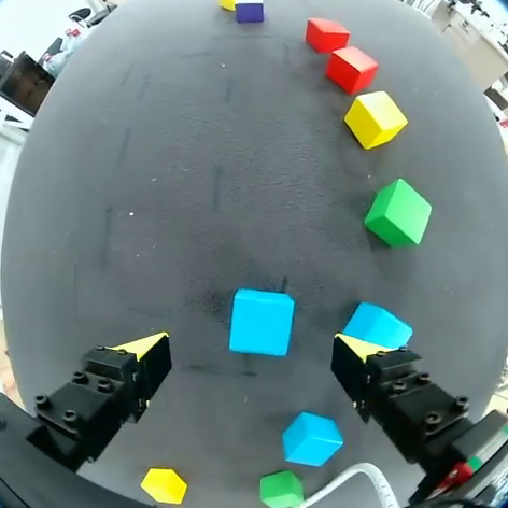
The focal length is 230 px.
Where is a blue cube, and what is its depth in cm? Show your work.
Location: (263, 313)
Edges: (231, 319), (291, 325)
Size in pixels = √((291 − 231)² + (325 − 319)²) = 60 px
Physical size ≈ 3.1 cm
Distance = focal length × physical size ÷ size in pixels = 230 × 3.1 ÷ 60 = 11.9 cm
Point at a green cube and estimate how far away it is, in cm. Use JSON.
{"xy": [398, 214], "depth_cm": 11.1}
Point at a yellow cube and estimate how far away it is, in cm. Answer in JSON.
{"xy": [375, 120], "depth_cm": 11.4}
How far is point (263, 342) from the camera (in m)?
0.113
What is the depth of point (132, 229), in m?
0.149
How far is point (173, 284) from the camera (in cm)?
14.6
